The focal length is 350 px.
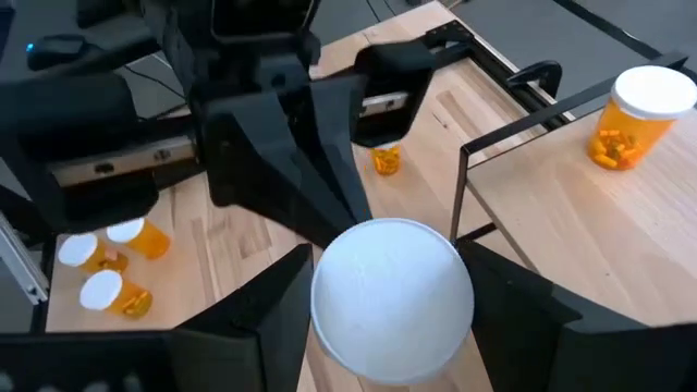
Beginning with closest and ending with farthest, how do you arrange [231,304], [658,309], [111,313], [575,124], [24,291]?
[231,304] < [658,309] < [575,124] < [111,313] < [24,291]

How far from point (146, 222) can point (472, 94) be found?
49.5 cm

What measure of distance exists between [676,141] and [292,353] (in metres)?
0.340

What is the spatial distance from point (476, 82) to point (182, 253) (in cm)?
50.2

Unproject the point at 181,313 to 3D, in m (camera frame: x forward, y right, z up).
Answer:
(0.433, -0.216, -0.143)

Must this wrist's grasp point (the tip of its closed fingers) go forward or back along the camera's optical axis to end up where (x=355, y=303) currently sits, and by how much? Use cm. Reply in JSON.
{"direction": "back", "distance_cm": 1.8}

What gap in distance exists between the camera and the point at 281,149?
13.4 cm

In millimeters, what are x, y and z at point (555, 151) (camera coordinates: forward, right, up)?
(290, 164, 36)

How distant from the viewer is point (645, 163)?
0.886 feet

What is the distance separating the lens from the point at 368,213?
0.138 meters

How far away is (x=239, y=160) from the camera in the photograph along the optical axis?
0.142 m

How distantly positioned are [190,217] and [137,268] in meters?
0.094

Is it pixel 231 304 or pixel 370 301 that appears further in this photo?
pixel 370 301

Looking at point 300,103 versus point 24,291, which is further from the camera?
point 24,291

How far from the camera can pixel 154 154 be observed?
0.438ft

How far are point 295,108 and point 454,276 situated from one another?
10.0 centimetres

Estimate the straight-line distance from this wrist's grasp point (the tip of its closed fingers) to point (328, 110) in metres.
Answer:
0.070

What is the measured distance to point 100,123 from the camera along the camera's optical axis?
11.2cm

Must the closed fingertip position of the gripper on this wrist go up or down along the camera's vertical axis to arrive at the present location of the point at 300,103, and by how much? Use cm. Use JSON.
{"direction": "up", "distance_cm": 5.8}

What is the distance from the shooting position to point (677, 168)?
0.865 ft

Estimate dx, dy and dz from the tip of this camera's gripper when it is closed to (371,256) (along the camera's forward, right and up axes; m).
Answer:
(-0.015, -0.006, 0.003)

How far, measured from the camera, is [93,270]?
1.466 feet

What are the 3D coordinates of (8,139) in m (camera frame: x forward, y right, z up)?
(0.102, -0.101, 0.016)

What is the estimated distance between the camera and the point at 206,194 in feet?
1.736

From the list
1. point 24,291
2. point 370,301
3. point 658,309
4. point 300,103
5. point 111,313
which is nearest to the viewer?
point 370,301

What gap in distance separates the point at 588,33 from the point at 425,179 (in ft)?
6.009

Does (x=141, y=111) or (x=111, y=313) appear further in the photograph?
(x=141, y=111)
